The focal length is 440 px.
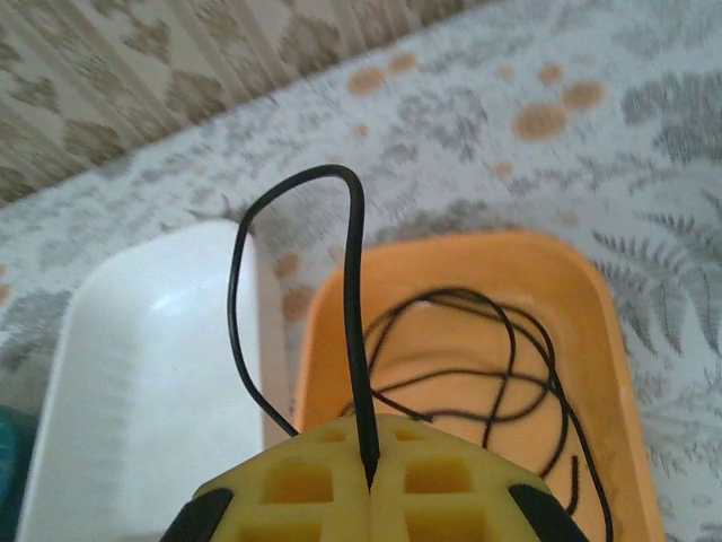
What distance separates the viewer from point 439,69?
0.42m

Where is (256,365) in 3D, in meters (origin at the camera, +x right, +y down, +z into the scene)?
(-0.063, 0.056, 0.259)

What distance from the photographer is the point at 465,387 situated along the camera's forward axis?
27.5cm

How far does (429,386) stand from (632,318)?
0.13 m

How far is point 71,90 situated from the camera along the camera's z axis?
460mm

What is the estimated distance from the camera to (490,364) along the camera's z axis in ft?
0.91

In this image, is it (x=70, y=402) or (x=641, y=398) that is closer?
(x=641, y=398)

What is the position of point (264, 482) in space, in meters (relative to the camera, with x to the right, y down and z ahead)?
(-0.015, 0.032, 0.066)

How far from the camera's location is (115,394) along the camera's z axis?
343mm

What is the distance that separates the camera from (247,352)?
337 millimetres

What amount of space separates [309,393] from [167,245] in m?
0.18

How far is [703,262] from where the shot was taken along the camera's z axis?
0.879ft

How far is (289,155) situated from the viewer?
1.407 ft

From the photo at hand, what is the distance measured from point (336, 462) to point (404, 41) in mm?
470

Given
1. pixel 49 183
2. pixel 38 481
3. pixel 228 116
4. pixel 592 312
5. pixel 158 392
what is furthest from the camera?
pixel 49 183

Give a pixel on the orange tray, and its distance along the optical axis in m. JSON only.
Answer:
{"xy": [587, 294], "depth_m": 0.228}

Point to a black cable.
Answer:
[355, 294]

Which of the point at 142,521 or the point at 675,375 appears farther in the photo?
the point at 142,521

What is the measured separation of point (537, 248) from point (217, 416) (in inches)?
9.82
